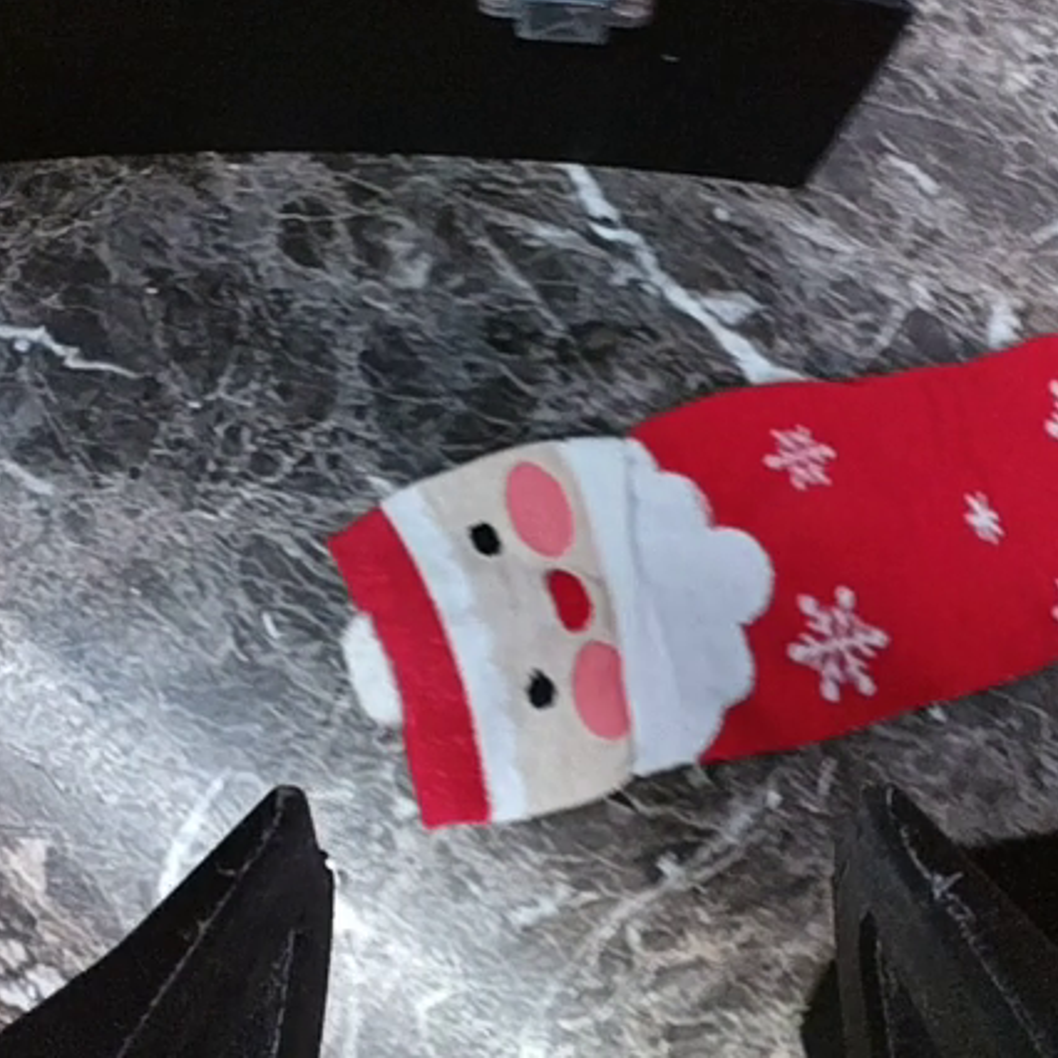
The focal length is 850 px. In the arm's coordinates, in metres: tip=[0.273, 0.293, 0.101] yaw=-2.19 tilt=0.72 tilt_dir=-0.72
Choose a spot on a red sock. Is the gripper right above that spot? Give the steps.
Red sock: at (850, 562)
Going straight down, the gripper lands at: (552, 807)
Gap right in the image ≈ 0.064 m
Gap up in the image ≈ 0.051 m
Image right, in the arm's axes = (cos(yaw), sin(yaw)) = (cos(-2.19), sin(-2.19)) = (-0.580, -0.814)
Image up, in the arm's axes = (-sin(yaw), cos(yaw)) = (0.814, -0.580)
Move = gap right × image right + gap up × image up = 0.064 × (-0.580, -0.814) + 0.051 × (0.814, -0.580) = (0.004, -0.082) m
New position = tip + move = (0.273, 0.293) + (0.004, -0.082) = (0.277, 0.211) m
Length of the move = √(0.004² + (-0.082)²) = 0.082 m
Lined up (within 0.02 m)? 0.082 ≥ 0.02, so no
